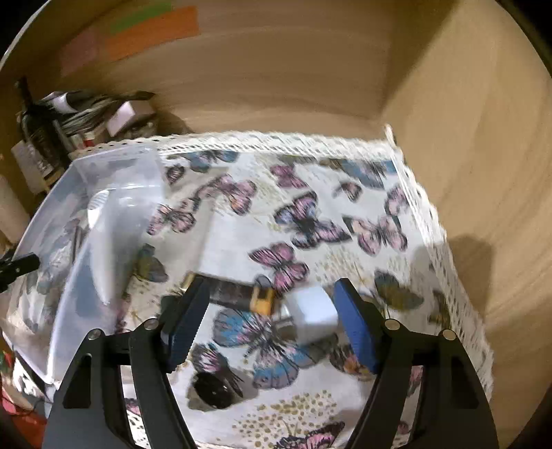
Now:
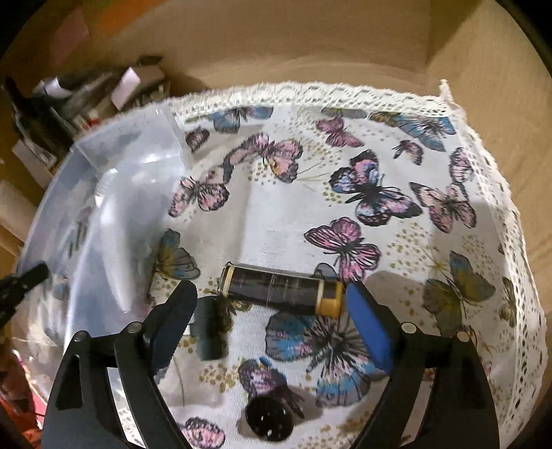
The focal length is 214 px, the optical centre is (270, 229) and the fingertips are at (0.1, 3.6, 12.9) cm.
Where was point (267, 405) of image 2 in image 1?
[213, 383]
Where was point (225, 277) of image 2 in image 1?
[186, 281]
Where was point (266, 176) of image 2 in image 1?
[225, 209]
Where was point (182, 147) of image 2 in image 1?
[162, 180]
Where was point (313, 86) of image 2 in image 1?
[274, 136]
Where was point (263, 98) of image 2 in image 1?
[232, 144]
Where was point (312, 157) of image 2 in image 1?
[264, 196]
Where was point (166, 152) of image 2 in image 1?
[149, 181]
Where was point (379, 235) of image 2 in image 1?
[309, 256]
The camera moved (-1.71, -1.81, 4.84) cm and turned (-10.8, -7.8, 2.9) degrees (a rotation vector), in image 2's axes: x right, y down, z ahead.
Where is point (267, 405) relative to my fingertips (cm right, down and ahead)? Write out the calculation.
Match in image 1: (213, 383)
Lens distortion: too large to triangulate
Depth by eye ≈ 9.6 cm
Right of the camera ≈ -0.2 cm
Down from the camera ≈ 10.5 cm
From the fingertips = (right, down, depth) − fingertips = (-0.2, 10.5, 9.6) − (0.1, 3.6, 12.9) = (-0.3, 6.9, -3.3) cm
Would the fingertips close on that exact spot? no
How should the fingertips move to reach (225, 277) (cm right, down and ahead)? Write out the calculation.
Match in image 1: (186, 281)
Lens distortion: too large to triangulate
Depth by eye ≈ 13.8 cm
Right of the camera = (x − centre x) × depth / focal length = (225 − 270) × 13.8 / 214 = -2.9 cm
Down from the camera = (y − centre y) × depth / focal length = (277 − 229) × 13.8 / 214 = 3.1 cm
From the fingertips = (right, down, depth) − fingertips = (-2.9, 3.1, 13.8) − (0.1, 3.6, 12.9) = (-3.0, -0.5, 0.9) cm
Would the fingertips close on that exact spot? maybe
